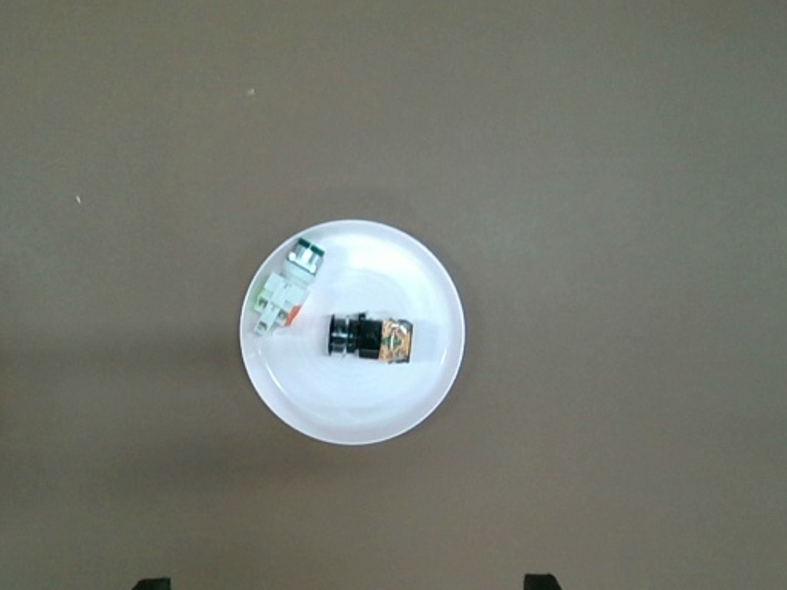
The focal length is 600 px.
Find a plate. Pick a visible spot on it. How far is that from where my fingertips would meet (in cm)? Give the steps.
Where the fingertips would meet: at (347, 587), depth ≈ 16.4 cm
Plate: at (347, 399), depth ≈ 50.9 cm
Ahead = object depth - fingertip depth = 50.9 - 16.4 = 34.5 cm
Right of the fingertips ≈ -2.3 cm
Down from the fingertips ≈ -3.5 cm
Total distance = √(ahead² + right² + down²) = √(34.5² + (-2.3)² + (-3.5)²) = 34.8 cm
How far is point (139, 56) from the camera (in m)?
0.47
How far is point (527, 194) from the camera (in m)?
0.49
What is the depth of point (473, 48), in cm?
47.1
